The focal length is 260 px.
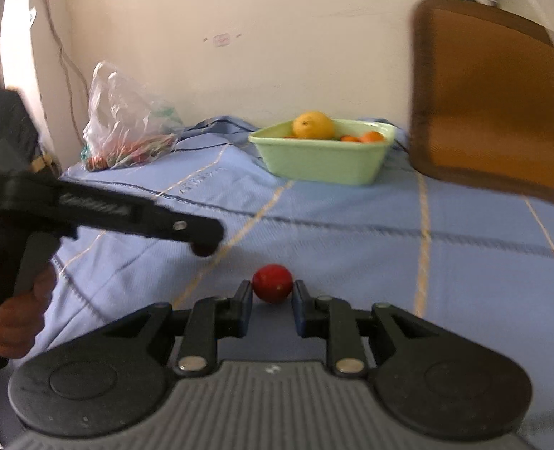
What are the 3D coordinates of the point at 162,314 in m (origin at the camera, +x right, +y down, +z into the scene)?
(-0.039, 0.031, 0.082)

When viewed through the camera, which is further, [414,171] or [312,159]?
[414,171]

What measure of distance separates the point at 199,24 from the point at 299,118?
0.306m

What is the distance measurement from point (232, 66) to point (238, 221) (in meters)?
0.363

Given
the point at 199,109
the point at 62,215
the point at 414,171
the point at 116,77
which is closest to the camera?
the point at 62,215

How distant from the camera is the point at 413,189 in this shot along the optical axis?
0.899 ft

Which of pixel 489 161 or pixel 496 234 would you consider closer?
pixel 496 234

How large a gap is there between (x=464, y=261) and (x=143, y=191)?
38.1 cm

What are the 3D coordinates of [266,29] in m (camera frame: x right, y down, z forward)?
(-0.016, -0.348, 0.382)

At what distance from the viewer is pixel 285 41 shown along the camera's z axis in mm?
387

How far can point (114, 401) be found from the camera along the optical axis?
36mm

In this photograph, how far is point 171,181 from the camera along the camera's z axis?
36.0 cm

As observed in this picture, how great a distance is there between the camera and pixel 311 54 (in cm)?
38.8

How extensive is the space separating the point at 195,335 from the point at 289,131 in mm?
375

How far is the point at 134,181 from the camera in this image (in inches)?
15.04

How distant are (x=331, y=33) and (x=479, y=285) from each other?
0.417m

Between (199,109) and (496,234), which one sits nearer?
(496,234)

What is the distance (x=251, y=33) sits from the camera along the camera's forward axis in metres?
0.395

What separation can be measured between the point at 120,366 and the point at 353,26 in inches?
18.98

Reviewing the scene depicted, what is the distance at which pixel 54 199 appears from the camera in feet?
0.270

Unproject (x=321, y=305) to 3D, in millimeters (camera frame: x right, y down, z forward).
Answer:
(18, 32, 103)

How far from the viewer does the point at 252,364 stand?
55 mm

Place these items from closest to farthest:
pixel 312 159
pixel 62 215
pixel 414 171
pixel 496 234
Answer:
pixel 62 215
pixel 496 234
pixel 312 159
pixel 414 171
